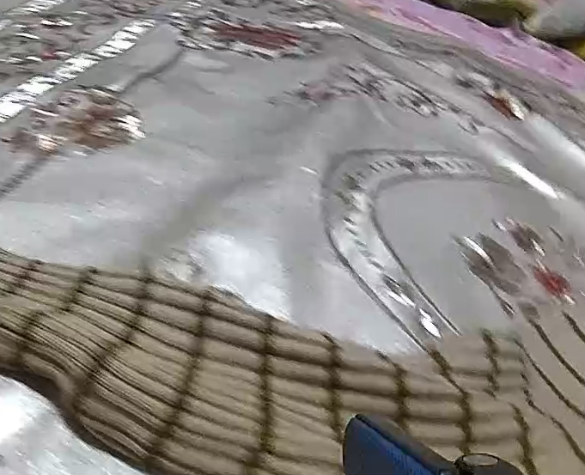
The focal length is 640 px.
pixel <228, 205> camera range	334 mm.
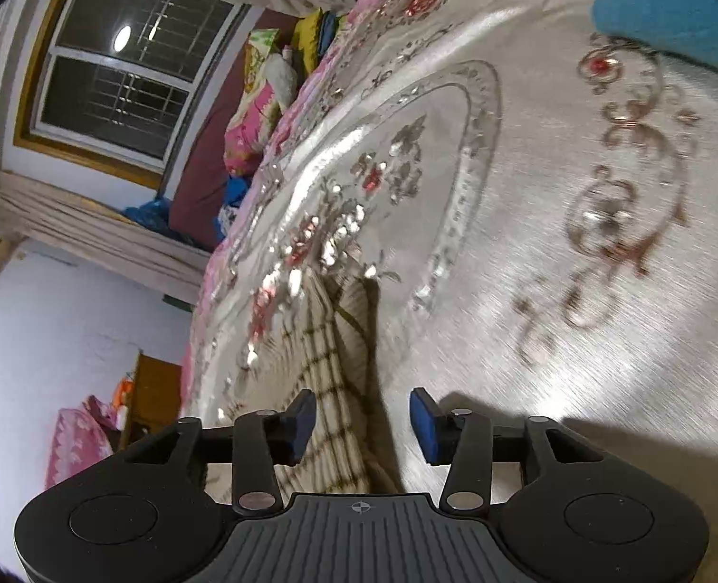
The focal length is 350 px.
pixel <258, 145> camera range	1532 mm.
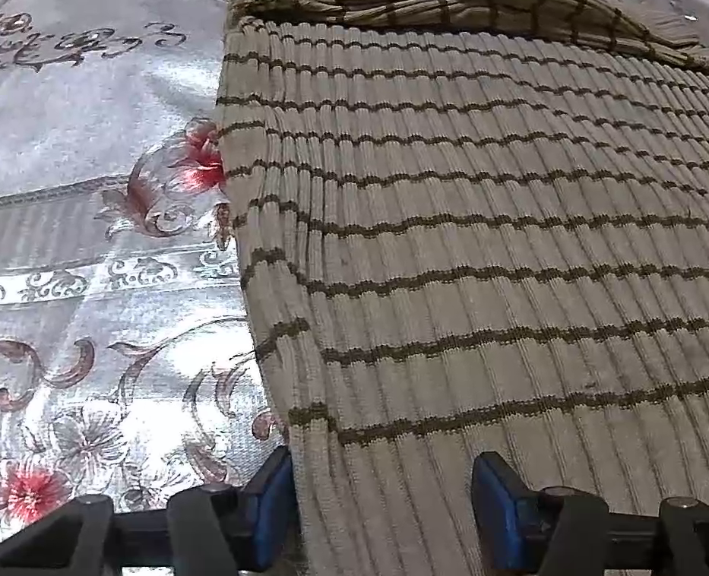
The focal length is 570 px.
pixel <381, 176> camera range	236 mm.
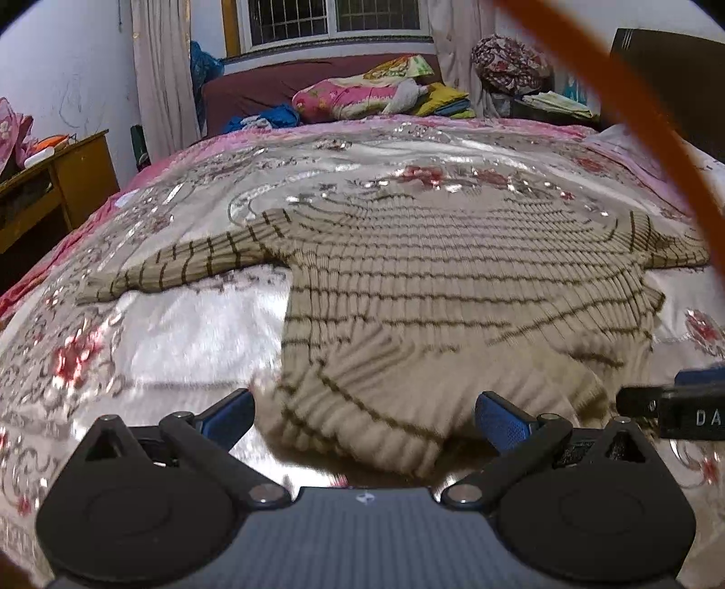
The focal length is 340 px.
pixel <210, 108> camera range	1817 mm.
